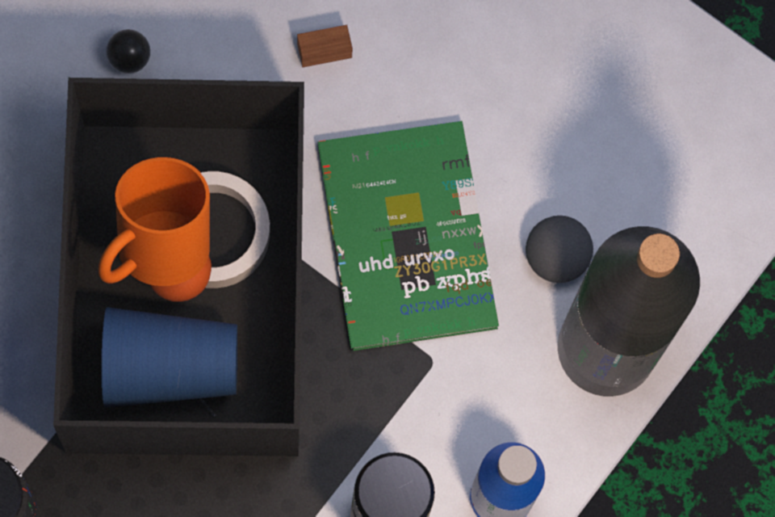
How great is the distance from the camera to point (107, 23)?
218.7 centimetres

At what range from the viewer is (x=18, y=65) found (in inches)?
85.56

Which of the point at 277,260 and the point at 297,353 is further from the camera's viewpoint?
the point at 277,260

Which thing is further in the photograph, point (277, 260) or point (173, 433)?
point (277, 260)

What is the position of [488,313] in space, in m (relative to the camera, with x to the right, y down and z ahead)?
(0.089, 0.048, 2.116)

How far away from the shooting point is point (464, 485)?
6.849ft

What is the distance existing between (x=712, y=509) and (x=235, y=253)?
3.074 ft

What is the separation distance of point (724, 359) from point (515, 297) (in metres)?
0.82

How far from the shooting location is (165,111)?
2.12 meters

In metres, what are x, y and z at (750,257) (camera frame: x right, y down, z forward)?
(0.323, -0.001, 2.153)

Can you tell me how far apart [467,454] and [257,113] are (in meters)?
0.35

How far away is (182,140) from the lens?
2157 mm

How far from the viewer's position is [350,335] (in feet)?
6.91

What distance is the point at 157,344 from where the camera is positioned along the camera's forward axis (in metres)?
2.02

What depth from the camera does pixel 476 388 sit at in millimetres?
2111

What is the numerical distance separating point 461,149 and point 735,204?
0.824 feet

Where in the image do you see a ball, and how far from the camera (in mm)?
[559, 249], 2087 mm
